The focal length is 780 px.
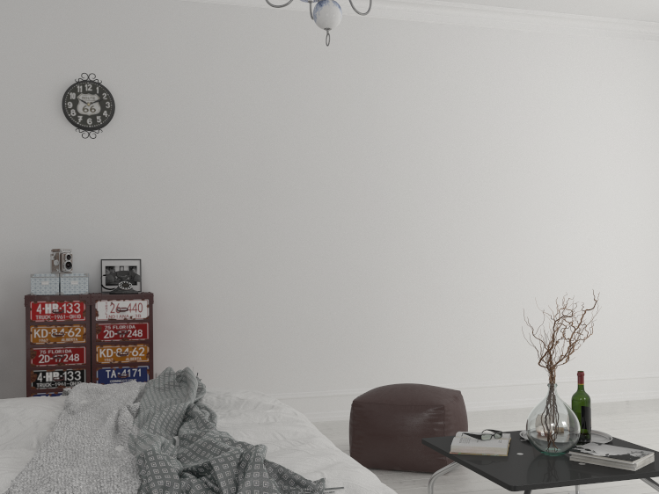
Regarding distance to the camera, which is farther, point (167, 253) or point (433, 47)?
point (433, 47)

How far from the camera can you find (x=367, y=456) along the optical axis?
4097 millimetres

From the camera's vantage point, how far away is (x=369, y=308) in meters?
5.61

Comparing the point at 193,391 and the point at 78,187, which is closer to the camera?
the point at 193,391

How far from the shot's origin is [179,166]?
528 centimetres

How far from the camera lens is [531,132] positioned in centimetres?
602

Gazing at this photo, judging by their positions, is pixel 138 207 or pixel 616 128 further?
pixel 616 128

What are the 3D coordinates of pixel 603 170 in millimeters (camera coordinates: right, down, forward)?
(2173, -604, 6183)

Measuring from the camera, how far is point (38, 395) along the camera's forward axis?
4717 millimetres

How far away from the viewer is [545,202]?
603cm

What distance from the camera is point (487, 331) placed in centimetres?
586

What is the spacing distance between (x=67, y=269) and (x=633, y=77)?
15.0 ft

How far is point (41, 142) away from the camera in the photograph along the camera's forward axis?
5.04 metres

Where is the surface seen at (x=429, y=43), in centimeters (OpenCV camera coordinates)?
(74, -150, 581)

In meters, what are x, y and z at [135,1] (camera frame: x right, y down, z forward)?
(-1.28, -1.62, 5.23)

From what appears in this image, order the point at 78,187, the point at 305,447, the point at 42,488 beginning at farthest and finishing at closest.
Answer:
1. the point at 78,187
2. the point at 305,447
3. the point at 42,488

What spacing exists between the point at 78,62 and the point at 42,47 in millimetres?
235

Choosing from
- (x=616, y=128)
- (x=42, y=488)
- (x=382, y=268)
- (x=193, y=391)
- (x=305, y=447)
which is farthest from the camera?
(x=616, y=128)

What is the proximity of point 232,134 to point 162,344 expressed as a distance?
4.93ft

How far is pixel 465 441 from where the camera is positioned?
3206 millimetres

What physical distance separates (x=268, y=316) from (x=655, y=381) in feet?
10.6

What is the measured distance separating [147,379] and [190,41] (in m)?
2.27

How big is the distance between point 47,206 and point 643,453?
3814mm
